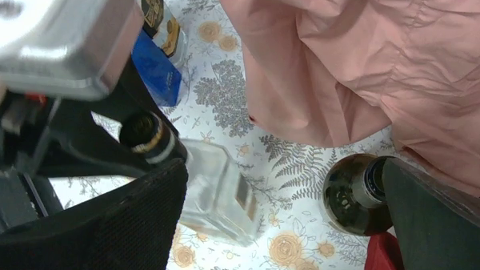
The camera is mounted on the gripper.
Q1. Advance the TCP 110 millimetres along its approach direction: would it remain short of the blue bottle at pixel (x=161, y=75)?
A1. yes

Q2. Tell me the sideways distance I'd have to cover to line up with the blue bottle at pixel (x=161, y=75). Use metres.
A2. left: 0.180 metres

